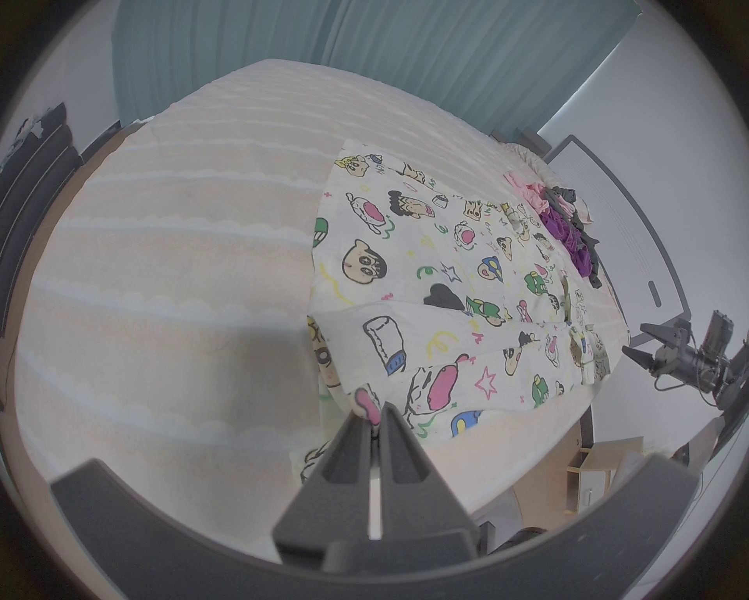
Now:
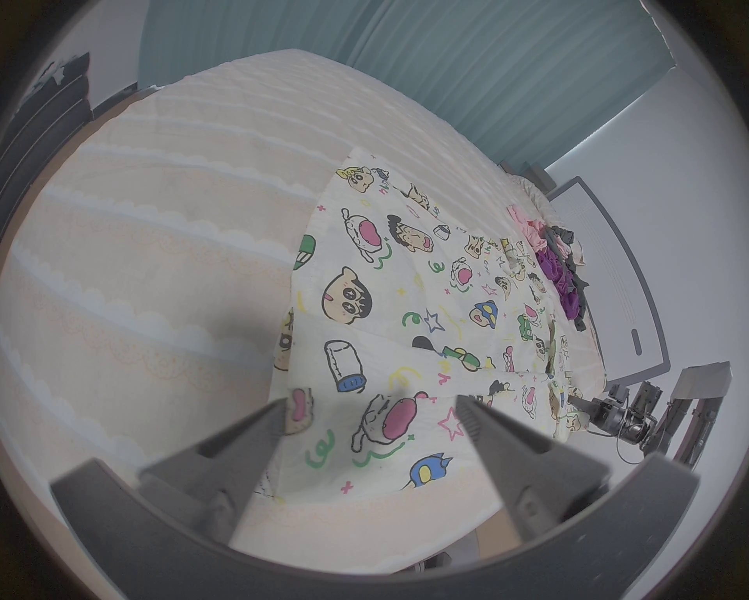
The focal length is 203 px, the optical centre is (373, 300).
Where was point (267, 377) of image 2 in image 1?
[303, 340]
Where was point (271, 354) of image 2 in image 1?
[303, 320]
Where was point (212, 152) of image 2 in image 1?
[219, 164]
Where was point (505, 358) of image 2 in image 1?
[520, 311]
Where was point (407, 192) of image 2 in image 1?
[402, 171]
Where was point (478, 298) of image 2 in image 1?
[484, 254]
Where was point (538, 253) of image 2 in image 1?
[542, 214]
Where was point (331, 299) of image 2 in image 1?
[349, 265]
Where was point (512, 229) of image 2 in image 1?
[510, 194]
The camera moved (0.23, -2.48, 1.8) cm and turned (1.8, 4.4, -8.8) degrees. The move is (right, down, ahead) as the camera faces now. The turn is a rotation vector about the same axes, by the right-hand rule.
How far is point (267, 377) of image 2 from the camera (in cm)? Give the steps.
In image 1: (303, 340)
Lens distortion: too large to triangulate
Estimated depth ≈ 11.0 cm
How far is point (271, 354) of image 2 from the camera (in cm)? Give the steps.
In image 1: (303, 320)
Lens distortion: too large to triangulate
Estimated depth ≈ 11.6 cm
